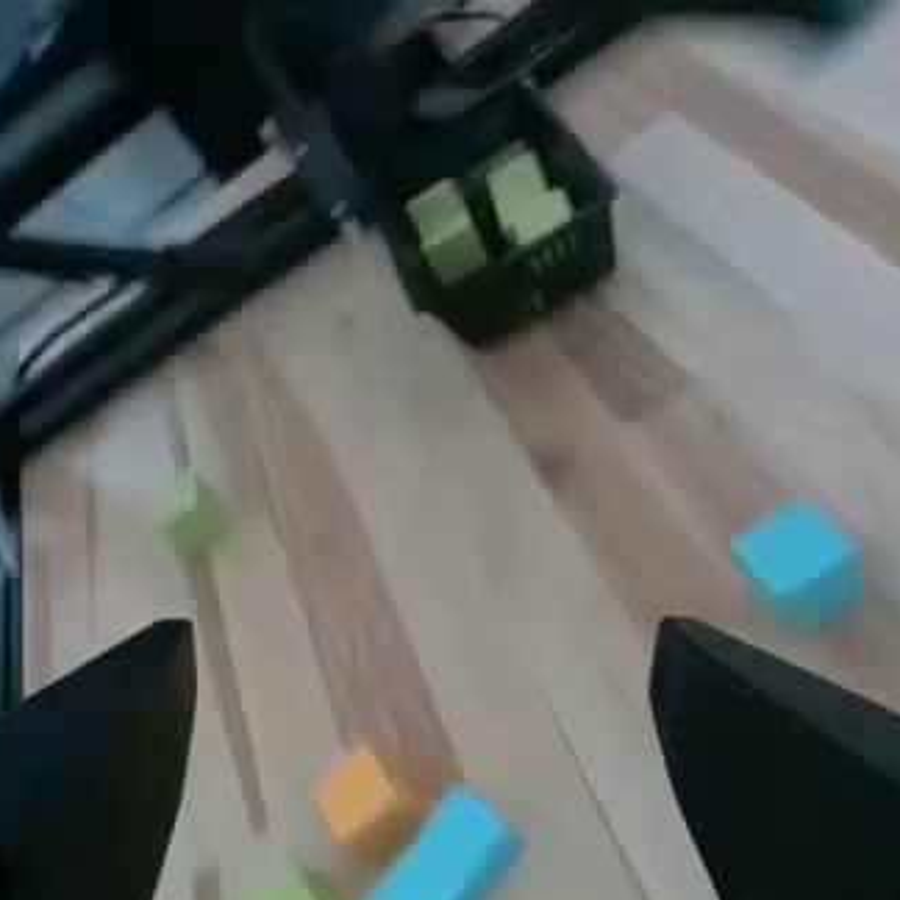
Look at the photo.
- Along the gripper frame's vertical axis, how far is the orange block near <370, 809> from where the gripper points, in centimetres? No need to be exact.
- down by 17 centimetres
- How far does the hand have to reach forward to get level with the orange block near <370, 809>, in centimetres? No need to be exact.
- 18 centimetres
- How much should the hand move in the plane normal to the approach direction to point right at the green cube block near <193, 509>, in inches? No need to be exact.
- left by 4 inches, down by 5 inches
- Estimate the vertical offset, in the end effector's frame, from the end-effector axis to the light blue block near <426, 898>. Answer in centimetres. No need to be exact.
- down by 19 centimetres
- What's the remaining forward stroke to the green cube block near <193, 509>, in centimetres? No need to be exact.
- 37 centimetres
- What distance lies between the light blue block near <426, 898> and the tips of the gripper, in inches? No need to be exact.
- 10 inches
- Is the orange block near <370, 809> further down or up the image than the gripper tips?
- down
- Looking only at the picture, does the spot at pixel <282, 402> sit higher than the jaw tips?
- yes
